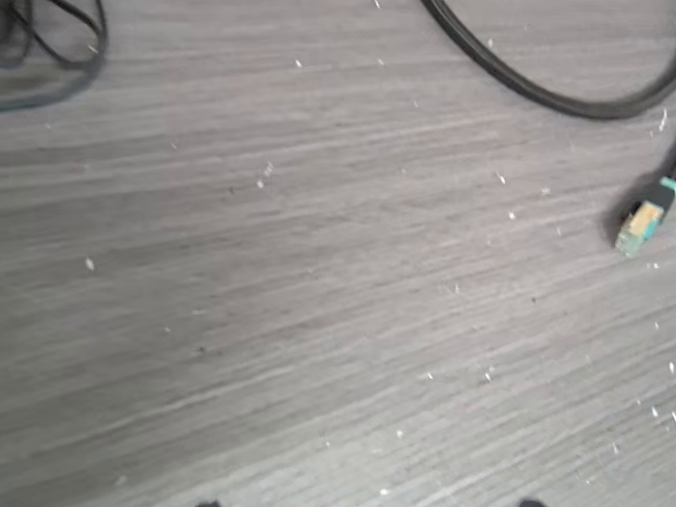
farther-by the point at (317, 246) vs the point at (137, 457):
2.9 cm.
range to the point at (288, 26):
19.6 cm.
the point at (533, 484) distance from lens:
19.8 cm.
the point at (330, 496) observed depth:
17.2 cm.
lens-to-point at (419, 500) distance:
18.2 cm.
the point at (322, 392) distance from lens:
17.7 cm.
